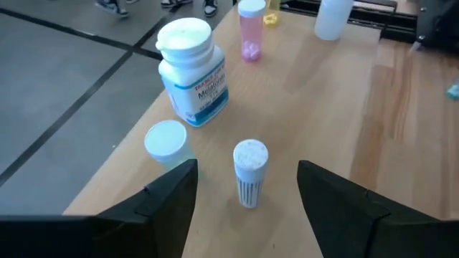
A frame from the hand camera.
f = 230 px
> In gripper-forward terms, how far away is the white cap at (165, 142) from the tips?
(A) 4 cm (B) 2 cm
(A) 4 cm
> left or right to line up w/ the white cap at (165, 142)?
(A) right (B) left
(B) left
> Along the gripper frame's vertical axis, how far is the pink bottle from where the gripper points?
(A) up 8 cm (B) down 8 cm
(A) up 8 cm
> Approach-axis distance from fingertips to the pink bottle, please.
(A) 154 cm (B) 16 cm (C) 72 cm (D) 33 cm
(B) 16 cm
